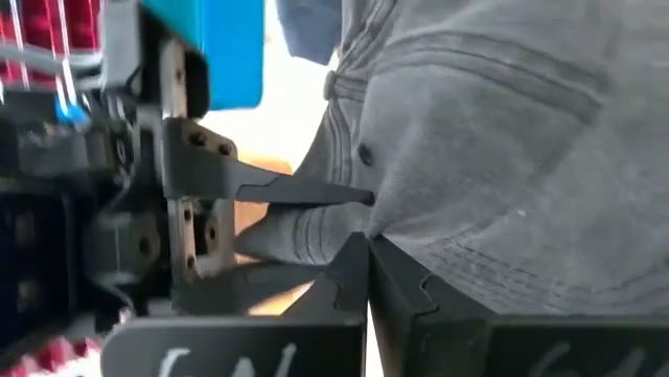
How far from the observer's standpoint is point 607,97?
0.401ft

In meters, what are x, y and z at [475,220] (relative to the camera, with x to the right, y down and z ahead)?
(0.056, 0.012, 0.136)

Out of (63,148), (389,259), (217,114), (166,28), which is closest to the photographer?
(389,259)

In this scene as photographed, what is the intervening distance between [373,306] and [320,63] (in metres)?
0.231

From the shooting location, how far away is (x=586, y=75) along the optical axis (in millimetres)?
122

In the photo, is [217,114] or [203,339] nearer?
[203,339]

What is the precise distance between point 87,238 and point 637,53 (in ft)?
0.666

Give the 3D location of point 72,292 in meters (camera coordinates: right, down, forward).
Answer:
(-0.088, 0.034, 0.112)

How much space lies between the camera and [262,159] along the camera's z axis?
15.38 inches

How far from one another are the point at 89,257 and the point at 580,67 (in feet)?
0.616

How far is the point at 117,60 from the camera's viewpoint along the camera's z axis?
4.58 inches

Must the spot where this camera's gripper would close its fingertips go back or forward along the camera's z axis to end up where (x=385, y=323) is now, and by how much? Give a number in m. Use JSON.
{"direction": "back", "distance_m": 0.030}

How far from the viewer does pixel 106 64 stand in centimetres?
11.6

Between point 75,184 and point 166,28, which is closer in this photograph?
point 75,184

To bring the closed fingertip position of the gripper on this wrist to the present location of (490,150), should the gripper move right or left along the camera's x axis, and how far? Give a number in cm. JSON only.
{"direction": "right", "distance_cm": 5.1}

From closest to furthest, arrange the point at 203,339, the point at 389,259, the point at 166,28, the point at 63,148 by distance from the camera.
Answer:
the point at 203,339
the point at 389,259
the point at 63,148
the point at 166,28

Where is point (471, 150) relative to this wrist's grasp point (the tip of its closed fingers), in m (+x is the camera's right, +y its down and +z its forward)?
(0.043, -0.035, 0.025)

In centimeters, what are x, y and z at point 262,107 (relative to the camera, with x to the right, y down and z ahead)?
(-8.3, -9.4, 37.8)

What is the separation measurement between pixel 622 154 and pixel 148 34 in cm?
18.5

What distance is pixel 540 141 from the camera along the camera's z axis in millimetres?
130

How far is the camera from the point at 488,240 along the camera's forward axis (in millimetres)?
134

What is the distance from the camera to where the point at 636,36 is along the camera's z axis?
11.8 centimetres

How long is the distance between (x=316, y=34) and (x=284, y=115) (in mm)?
105

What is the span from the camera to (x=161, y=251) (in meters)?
0.134

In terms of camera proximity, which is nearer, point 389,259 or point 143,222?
point 389,259

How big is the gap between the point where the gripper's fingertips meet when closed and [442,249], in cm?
4.3

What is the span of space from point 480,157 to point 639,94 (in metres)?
0.056
